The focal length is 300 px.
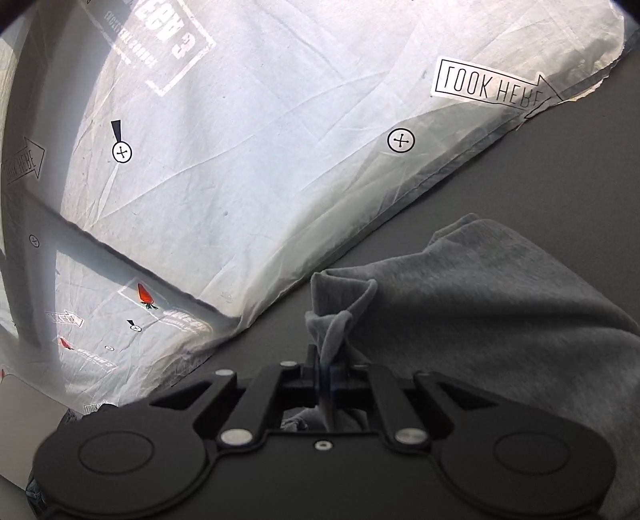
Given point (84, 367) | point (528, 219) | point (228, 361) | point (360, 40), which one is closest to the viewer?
point (528, 219)

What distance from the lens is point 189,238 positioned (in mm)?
348

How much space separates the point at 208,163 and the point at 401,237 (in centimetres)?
21.3

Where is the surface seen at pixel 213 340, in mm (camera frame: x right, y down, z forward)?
(-203, 111, 501)

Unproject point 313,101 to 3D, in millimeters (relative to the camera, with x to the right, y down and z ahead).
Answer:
(-13, -170, 252)

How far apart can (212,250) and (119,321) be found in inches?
13.01

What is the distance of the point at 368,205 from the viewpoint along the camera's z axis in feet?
1.065

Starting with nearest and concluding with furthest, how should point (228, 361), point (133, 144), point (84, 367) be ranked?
point (133, 144)
point (228, 361)
point (84, 367)

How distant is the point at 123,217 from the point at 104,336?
41.5 cm

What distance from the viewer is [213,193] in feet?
0.997

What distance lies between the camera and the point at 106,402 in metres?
0.769

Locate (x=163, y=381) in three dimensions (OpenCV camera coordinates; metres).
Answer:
(-0.443, 0.277, 0.687)

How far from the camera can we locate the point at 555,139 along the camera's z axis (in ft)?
0.607

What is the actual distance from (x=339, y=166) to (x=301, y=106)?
8.4cm

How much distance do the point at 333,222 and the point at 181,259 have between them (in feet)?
0.685

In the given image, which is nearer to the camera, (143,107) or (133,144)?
(143,107)

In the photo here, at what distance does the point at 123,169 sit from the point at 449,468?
371 millimetres

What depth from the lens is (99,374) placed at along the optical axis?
0.707 metres

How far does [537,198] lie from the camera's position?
0.603 ft

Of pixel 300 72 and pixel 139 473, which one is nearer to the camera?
pixel 139 473

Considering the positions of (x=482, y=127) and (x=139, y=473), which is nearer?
(x=139, y=473)

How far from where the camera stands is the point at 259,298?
16.81 inches

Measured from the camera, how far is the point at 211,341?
0.506 metres
